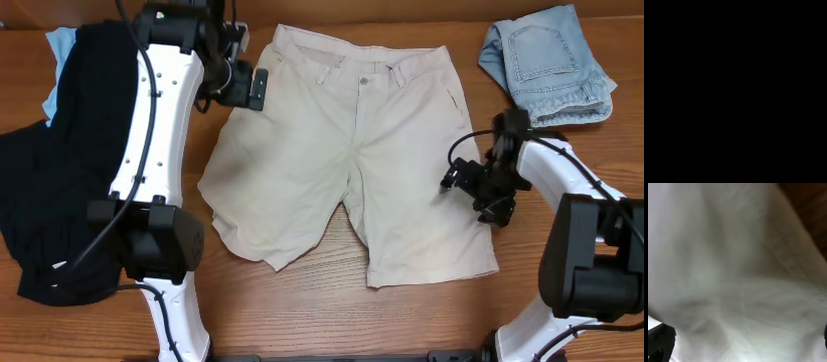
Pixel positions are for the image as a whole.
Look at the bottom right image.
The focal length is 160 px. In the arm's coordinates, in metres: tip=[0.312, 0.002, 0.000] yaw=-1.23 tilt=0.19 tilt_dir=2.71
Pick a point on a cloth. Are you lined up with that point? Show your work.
Cloth: at (741, 297)
Going straight down, the gripper lands at: (751, 319)
Gap right in the image ≈ -0.006 m
Gap up in the image ≈ 0.018 m
Image right, in the arm's axes = (cos(yaw), sin(yaw)) = (cos(-1.23), sin(-1.23)) = (0.334, -0.942)
Image up, in the arm's axes = (-sin(yaw), cos(yaw)) = (0.942, 0.334)
Move = gap right * image right + gap up * image up = -0.006 * (0.334, -0.942) + 0.018 * (0.942, 0.334) = (0.015, 0.012) m
New position = tip + move = (0.312, 0.002) + (0.015, 0.012) = (0.327, 0.014) m
Distance to move = sqrt(0.015^2 + 0.012^2) = 0.019 m
Lined up (within 0.02 m)? 0.019 < 0.02, so yes
